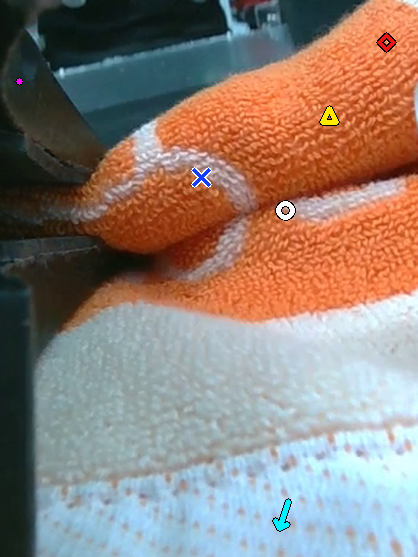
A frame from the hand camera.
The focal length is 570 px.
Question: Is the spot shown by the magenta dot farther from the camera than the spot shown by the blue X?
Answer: nope

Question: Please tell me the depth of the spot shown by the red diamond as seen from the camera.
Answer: 10 centimetres

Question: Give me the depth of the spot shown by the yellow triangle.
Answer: 10 centimetres

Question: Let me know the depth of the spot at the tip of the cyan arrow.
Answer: 7 centimetres

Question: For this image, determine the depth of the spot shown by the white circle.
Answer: 10 centimetres

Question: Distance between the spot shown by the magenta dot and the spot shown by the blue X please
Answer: 4 centimetres

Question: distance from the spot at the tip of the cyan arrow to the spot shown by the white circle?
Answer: 6 centimetres

